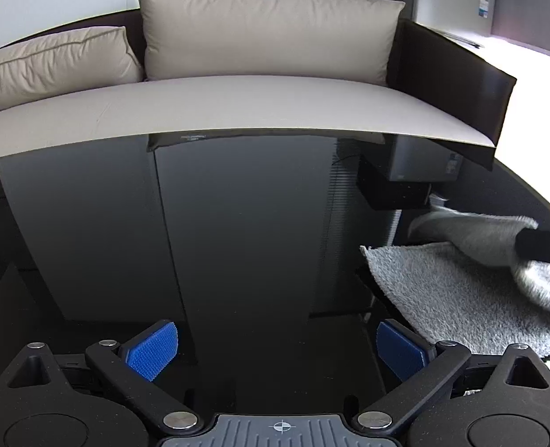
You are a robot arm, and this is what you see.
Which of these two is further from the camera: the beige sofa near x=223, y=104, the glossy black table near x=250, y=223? The beige sofa
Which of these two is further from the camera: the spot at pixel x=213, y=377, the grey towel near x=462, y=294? The grey towel near x=462, y=294
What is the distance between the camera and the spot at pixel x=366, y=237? 28.0 centimeters
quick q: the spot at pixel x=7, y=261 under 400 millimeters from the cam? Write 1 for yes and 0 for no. 1
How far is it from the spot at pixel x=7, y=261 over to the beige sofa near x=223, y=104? 58.7 centimeters
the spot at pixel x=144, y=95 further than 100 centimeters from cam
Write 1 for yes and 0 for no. 0
